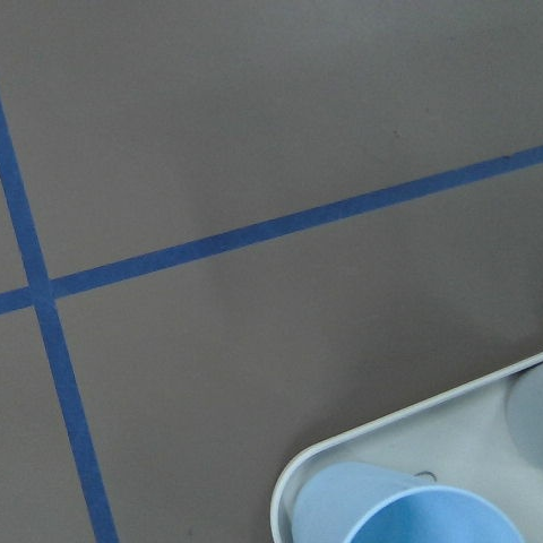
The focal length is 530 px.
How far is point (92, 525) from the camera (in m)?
0.247
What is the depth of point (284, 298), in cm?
27.3
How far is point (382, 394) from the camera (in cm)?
27.2
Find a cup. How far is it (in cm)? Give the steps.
Location: (355, 502)
Edges: (295, 502), (489, 502)
Span in pixels = 489 − 295 = 194 px
Actual span ≈ 8.4 cm
Distance = focal length × actual span ÷ span in pixels = 530 × 8.4 ÷ 194 = 22.9 cm
